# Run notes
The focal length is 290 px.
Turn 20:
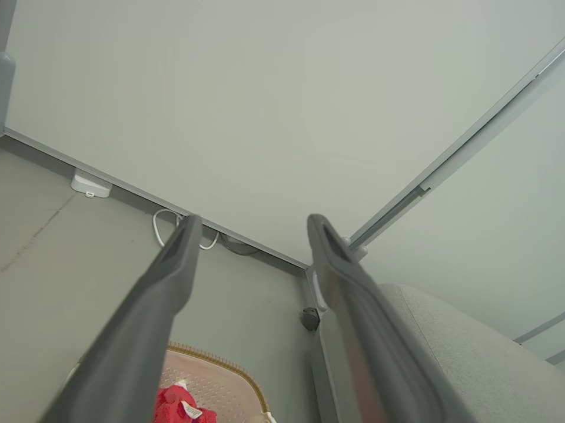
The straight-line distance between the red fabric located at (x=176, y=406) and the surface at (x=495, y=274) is 118.5 cm.
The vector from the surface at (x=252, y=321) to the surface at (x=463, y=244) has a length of 73.8 cm.
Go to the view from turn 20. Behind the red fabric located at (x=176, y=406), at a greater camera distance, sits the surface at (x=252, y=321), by 38.5 cm.
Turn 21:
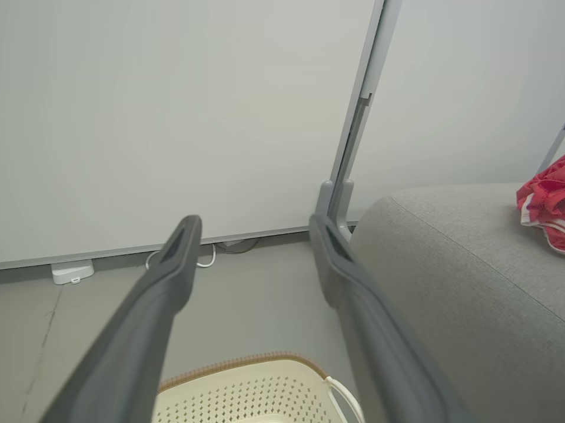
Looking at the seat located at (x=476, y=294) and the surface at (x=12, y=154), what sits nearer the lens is the seat located at (x=476, y=294).
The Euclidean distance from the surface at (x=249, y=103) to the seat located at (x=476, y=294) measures 56.9 cm.
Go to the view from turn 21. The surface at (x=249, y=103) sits 66.3 cm from the camera.
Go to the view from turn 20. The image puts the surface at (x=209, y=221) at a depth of 81.1 cm.
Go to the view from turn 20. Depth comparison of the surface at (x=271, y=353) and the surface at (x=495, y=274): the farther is the surface at (x=495, y=274).
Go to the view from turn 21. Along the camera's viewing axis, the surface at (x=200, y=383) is 41.2 cm out.
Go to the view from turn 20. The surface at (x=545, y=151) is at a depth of 78.8 cm.
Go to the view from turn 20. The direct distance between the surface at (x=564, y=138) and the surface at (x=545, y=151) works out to 5.2 cm.
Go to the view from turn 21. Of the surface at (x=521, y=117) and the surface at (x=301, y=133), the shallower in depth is the surface at (x=301, y=133).
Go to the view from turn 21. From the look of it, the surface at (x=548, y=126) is 121.2 cm from the camera.
